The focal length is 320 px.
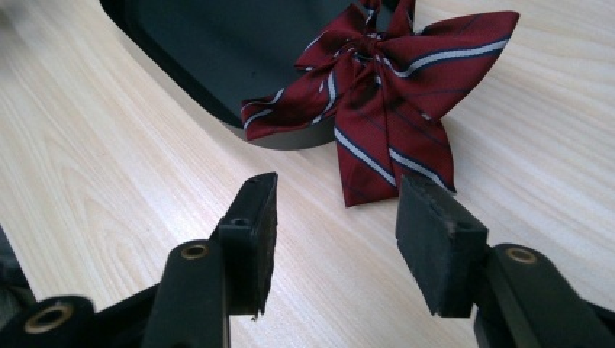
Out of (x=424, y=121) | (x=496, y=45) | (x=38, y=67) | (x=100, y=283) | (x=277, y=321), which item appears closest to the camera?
(x=496, y=45)

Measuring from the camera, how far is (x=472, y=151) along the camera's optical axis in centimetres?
18.1

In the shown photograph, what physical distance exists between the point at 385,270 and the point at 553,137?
11.9 cm

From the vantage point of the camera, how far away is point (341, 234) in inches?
7.34

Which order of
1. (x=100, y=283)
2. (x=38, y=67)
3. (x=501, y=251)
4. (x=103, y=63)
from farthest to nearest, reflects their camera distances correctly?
(x=38, y=67), (x=103, y=63), (x=100, y=283), (x=501, y=251)

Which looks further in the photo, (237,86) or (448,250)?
(237,86)

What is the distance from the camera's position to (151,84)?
0.26 meters

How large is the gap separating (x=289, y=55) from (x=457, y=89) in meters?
0.14

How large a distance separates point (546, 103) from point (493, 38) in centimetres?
7.7

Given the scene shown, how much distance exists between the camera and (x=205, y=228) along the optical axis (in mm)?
210

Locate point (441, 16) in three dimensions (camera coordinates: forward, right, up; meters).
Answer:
(0.212, 0.092, 0.108)

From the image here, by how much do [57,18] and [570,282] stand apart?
47.9cm

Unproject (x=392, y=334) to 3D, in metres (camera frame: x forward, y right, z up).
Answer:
(0.164, 0.045, -0.083)

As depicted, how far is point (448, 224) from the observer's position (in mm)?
71

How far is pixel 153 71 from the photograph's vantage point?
267 millimetres

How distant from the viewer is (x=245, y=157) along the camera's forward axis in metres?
0.22

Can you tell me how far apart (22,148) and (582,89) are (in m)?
0.43

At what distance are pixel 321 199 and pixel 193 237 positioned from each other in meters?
0.09

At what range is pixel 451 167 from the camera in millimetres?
154

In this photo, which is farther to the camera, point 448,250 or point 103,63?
point 103,63

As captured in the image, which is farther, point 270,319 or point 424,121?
point 270,319

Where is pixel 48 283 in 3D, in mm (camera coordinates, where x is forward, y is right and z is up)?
(231, -190, -80)

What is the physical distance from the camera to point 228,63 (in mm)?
247
